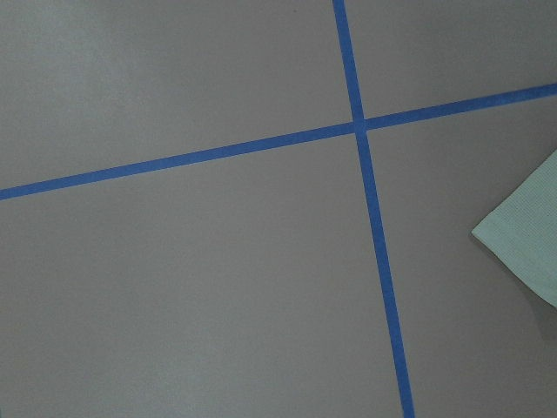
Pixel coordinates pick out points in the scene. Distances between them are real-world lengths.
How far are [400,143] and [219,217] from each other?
17.4cm

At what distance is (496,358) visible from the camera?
1.126ft

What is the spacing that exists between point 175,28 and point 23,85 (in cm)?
16.3

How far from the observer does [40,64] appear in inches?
15.54

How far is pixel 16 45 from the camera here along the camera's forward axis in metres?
0.398

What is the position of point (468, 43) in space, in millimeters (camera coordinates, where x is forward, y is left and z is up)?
(344, -162, 144)

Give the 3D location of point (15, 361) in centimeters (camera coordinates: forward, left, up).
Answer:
(40.1, 26.3, -15.0)

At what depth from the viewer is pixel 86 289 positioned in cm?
39.1

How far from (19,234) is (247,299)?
237 millimetres

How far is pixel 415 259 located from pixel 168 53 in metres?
0.293

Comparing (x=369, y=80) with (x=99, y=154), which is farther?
(x=99, y=154)

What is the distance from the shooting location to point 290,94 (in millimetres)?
364

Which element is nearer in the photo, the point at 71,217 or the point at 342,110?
the point at 342,110

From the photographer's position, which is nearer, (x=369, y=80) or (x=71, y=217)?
(x=369, y=80)

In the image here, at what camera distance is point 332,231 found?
36.0 cm

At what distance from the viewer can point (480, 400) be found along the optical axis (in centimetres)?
34.5

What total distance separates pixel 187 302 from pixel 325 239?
0.141 metres

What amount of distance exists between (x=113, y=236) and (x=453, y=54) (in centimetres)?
34.8

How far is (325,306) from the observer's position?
361 millimetres

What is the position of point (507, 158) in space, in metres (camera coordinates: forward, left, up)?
(0.341, -0.193, 0.045)

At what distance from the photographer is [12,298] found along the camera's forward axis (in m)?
0.401
